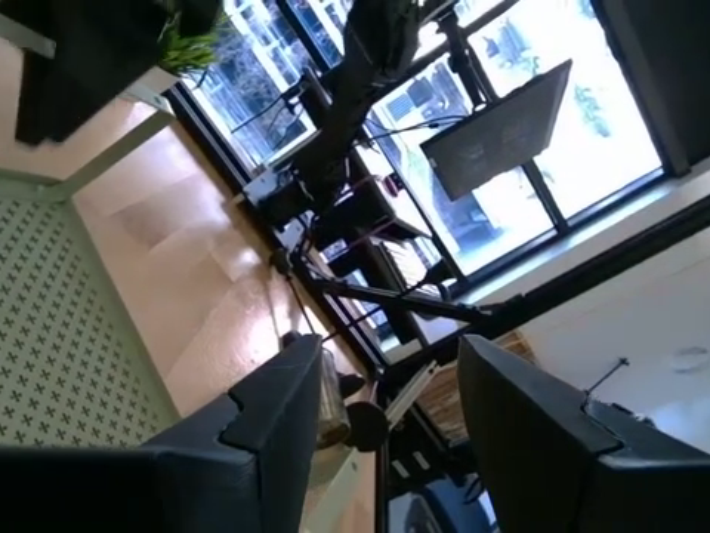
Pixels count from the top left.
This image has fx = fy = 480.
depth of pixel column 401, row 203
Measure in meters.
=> 1.35
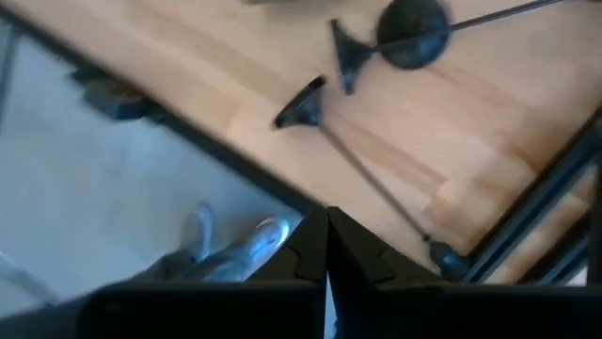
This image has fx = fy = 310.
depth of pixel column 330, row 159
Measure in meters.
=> 0.34
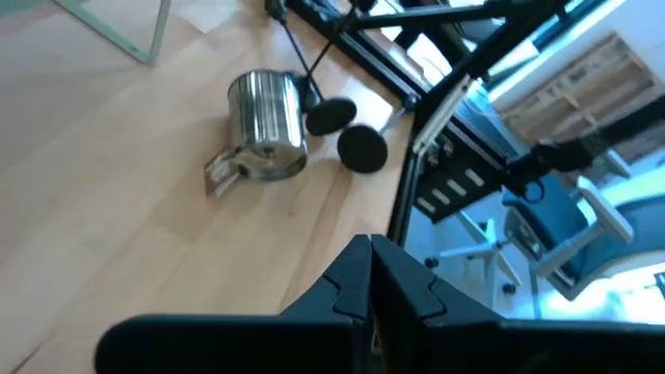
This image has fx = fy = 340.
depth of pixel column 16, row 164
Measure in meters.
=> 0.25
